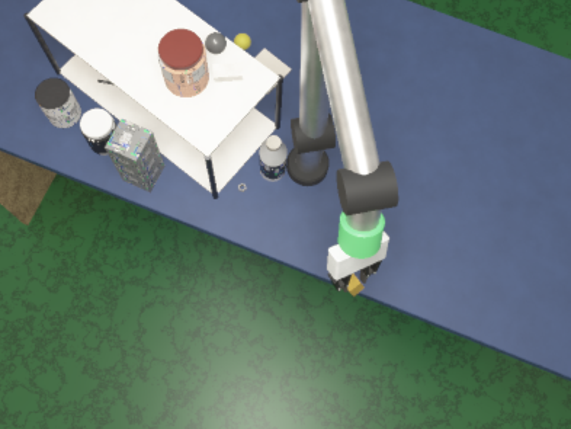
Prompt: depth of the can at column 58, row 102
Response: Around 1.52 m.

Prompt: For this image, determine the depth of the jar at column 98, row 130.
Response: Around 1.51 m.

Prompt: Give me the depth of the box at column 135, row 154.
Response: Around 1.40 m.

Prompt: How far is the surface at column 131, row 74 from me, looking through this camera?
Response: Around 1.40 m.

Prompt: Please report the distance between the lens and the surface at column 180, row 133.
Response: Around 1.37 m.

Prompt: Guess how far the bottle at column 272, row 159 is from the lens.
Response: Around 1.49 m.

Prompt: Q: distance between the bottle at column 272, row 159 and the can at column 58, row 102?
Response: Around 0.47 m.

